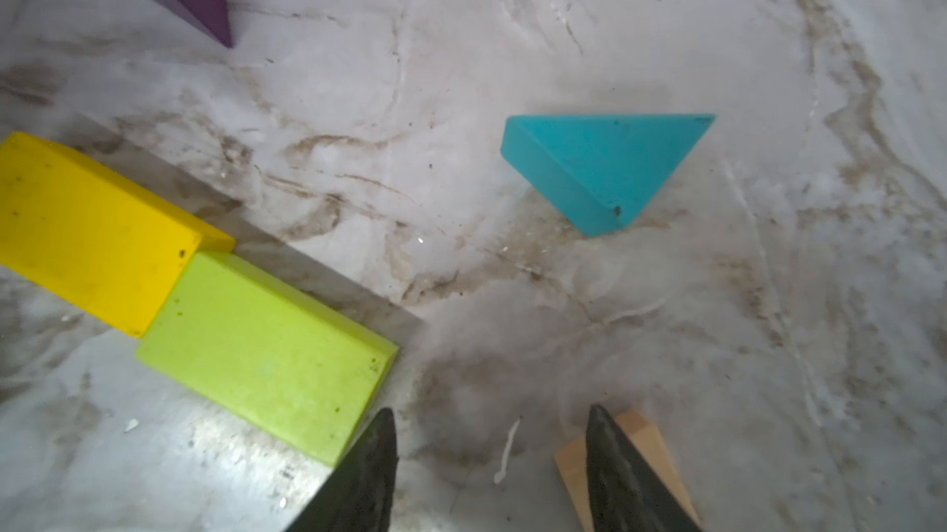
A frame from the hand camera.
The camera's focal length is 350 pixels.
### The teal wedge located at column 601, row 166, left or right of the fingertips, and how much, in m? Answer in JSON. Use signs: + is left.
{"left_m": -0.028}

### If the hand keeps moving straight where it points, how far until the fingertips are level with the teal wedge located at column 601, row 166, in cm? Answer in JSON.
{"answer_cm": 2.7}

